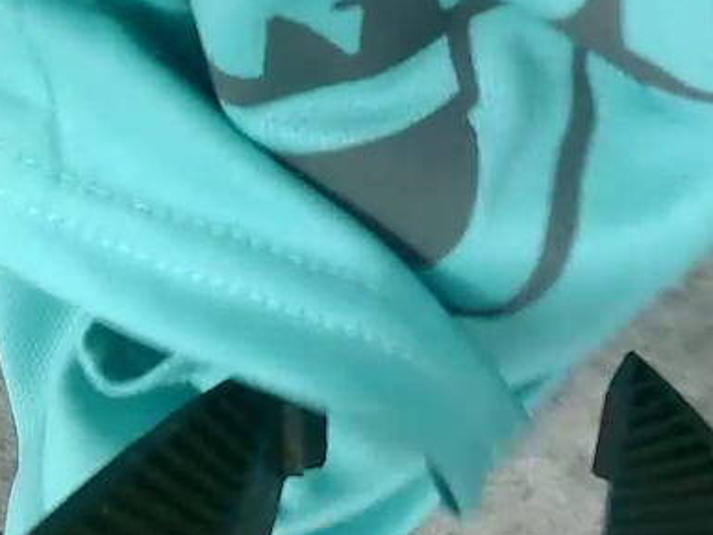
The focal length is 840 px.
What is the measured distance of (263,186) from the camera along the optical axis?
0.400 feet

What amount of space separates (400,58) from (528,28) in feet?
0.059

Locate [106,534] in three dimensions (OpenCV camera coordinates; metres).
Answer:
(-0.026, 0.027, 0.088)

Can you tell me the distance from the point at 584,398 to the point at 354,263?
0.073 m

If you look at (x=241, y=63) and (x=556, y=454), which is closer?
(x=241, y=63)

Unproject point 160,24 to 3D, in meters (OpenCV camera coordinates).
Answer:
(-0.029, -0.036, 0.125)

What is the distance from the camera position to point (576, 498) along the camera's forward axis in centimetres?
19.0

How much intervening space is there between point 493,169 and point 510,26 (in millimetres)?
20

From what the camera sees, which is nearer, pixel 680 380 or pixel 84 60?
pixel 84 60

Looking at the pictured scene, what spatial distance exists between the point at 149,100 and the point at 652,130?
7.2 centimetres

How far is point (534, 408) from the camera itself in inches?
6.81

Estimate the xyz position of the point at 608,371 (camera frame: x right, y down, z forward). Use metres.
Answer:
(0.049, 0.020, 0.166)

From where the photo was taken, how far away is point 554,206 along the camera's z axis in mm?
121

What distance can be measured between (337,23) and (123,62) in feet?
0.106

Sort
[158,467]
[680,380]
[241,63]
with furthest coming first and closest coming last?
1. [680,380]
2. [241,63]
3. [158,467]

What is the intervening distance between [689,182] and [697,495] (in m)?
0.044

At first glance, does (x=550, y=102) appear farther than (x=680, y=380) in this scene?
No

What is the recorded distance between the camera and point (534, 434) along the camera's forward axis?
0.181m

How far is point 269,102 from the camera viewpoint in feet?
0.393

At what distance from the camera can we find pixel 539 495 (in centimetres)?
19.2

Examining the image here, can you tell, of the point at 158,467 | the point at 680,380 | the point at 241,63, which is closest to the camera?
the point at 158,467

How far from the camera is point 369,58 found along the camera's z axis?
117 millimetres

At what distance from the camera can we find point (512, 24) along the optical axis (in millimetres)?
114
